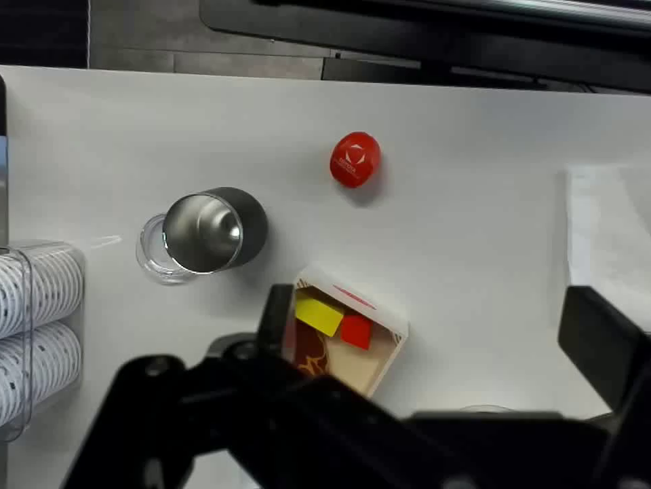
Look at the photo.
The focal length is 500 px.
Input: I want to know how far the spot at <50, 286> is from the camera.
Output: Around 57 cm.
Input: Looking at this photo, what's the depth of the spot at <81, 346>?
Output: Around 64 cm.
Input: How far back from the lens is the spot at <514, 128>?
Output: Around 53 cm.
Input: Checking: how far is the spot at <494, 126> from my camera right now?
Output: Around 53 cm.
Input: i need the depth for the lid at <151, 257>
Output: Around 61 cm.
